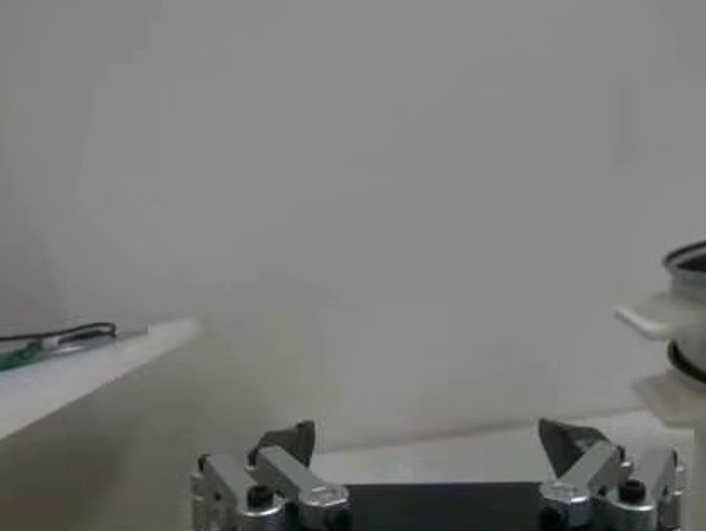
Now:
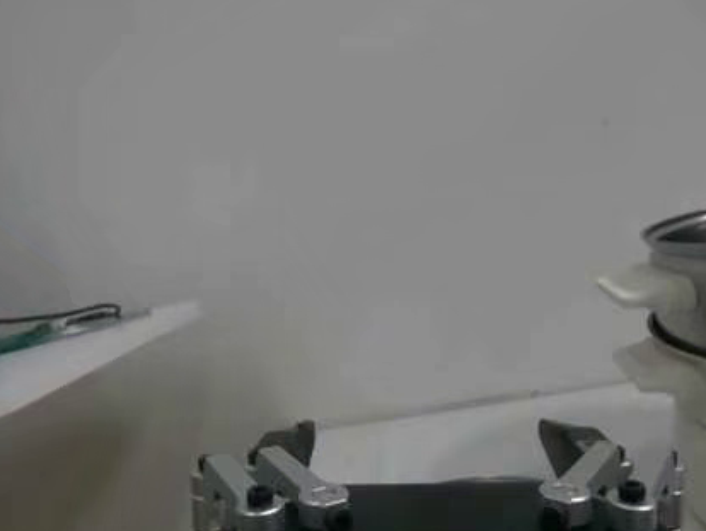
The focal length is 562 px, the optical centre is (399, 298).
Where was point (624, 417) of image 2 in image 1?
[635, 446]
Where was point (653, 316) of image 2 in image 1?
[674, 347]
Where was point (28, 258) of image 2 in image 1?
[22, 271]
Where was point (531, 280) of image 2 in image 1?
[538, 302]
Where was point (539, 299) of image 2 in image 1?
[547, 322]
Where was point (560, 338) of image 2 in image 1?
[567, 362]
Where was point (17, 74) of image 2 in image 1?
[17, 83]
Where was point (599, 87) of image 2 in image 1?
[610, 107]
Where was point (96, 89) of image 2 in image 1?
[96, 100]
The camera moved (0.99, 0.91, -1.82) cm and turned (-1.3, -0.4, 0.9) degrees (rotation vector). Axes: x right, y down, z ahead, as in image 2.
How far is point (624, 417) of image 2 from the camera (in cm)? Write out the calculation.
In image 1: (635, 446)
Lens distortion: small
Without the rotation = (635, 446) rotated by (1.3, 0.4, -0.9) degrees = (640, 429)
Shift in x = 640 - 624 = 16 px
Pixels from centre = 640 - 399 = 241 px
Depth = (focal length * move right - pixels from centre * move ahead) / shift = (562 * 0.99 - 241 * (-1.82)) / 16 = (556.38 - (-438.62)) / 16 = 995 / 16 = 62.2 cm
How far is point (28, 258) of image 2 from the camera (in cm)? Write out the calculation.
In image 1: (22, 271)
Lens distortion: small
Without the rotation = (22, 271) rotated by (1.3, 0.4, -0.9) degrees = (27, 264)
Shift in y = 264 - 258 = 6 px, too small to triangulate
Depth: about 75.6 cm
